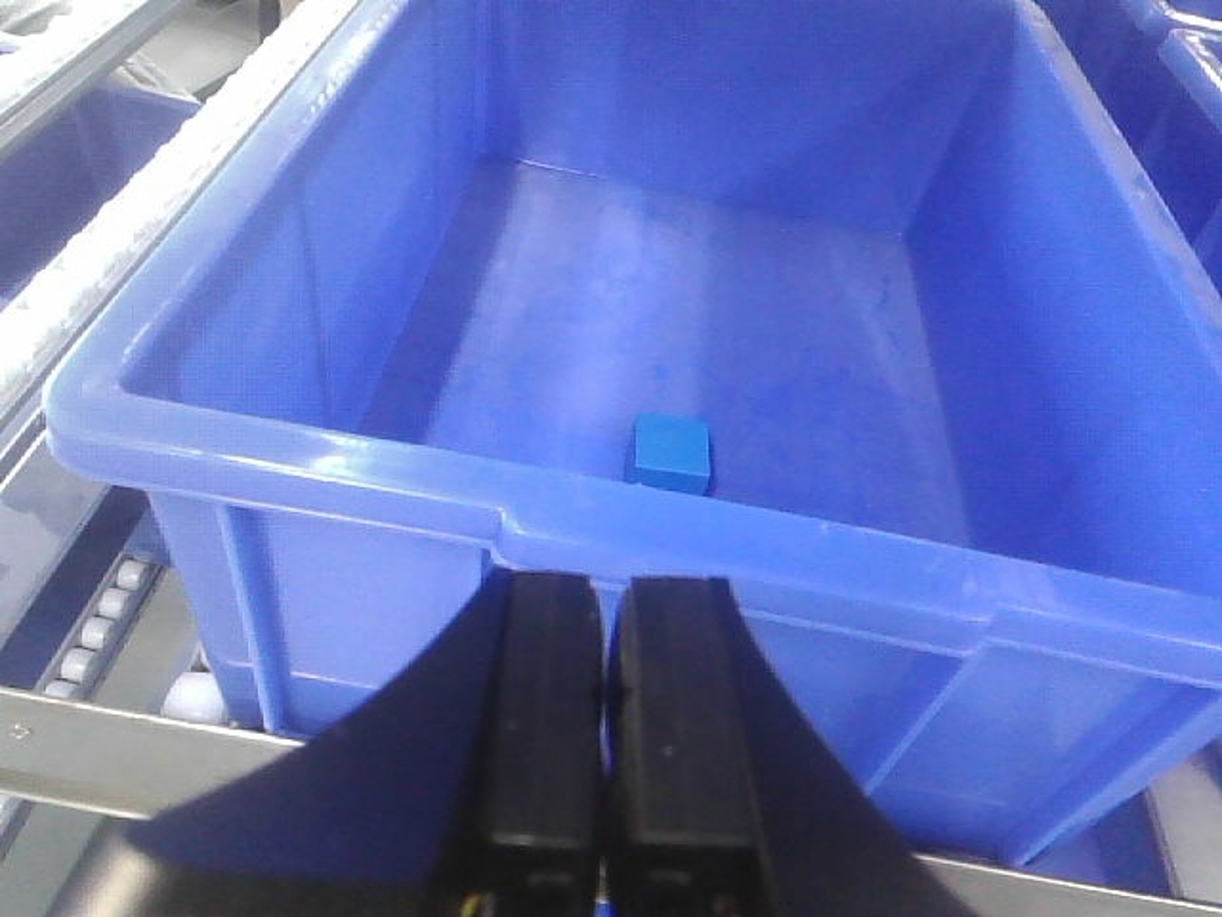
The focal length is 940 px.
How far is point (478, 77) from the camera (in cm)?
60.2
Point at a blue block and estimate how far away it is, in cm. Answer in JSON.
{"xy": [669, 457], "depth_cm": 42.6}
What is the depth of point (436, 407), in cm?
48.0
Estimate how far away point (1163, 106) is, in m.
0.57
